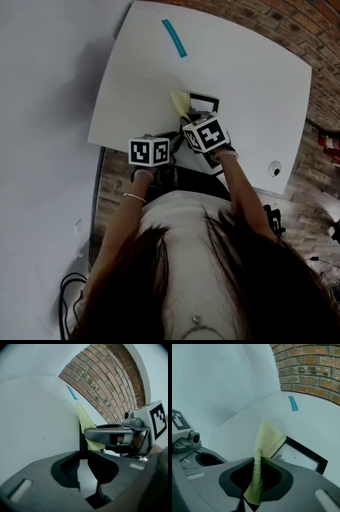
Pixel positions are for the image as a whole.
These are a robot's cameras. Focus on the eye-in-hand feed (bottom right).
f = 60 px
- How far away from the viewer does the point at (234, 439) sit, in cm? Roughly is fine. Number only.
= 19
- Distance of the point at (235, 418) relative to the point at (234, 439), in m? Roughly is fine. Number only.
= 0.15
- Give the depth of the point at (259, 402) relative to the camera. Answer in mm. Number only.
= 368
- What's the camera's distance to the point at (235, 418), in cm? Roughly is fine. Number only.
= 31
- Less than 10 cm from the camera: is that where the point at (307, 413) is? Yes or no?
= no
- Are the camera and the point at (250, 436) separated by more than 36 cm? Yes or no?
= no
